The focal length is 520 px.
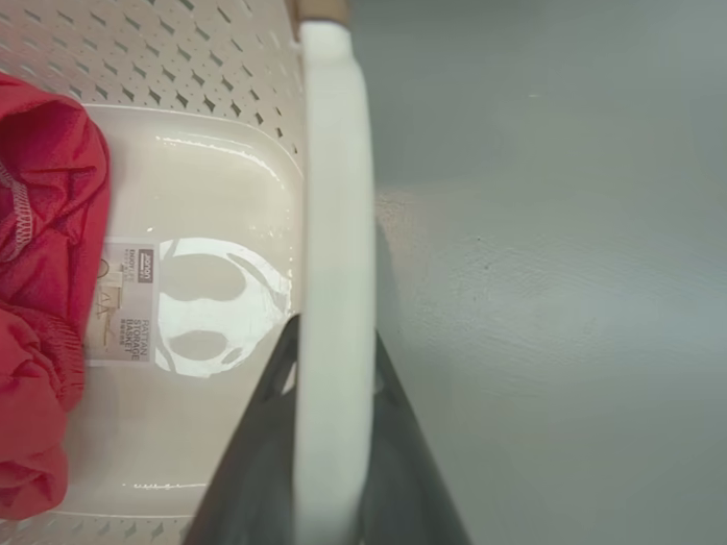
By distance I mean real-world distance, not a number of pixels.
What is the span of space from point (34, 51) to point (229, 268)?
101 mm

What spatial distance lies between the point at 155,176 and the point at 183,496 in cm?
13.0

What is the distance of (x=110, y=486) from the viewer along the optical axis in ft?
0.649

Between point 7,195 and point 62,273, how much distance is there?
0.033m

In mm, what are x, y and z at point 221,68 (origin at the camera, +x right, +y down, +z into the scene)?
(-48, -68, 177)

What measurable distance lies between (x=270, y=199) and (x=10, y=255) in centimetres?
9.8

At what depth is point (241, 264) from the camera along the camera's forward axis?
209mm

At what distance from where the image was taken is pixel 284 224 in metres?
0.212

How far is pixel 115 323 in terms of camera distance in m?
0.200

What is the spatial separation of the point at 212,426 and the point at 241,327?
42 millimetres

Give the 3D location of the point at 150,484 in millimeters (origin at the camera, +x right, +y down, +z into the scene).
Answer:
(-87, 86, 200)

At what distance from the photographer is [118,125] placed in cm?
20.5

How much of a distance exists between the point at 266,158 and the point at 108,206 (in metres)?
0.065

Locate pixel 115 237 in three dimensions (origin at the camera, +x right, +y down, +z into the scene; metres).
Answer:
(-0.099, -0.014, 0.203)

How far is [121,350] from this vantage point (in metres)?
0.200

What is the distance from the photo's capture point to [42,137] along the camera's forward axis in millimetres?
185

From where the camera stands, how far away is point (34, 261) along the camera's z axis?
0.609 ft

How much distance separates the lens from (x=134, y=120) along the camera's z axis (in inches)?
8.06
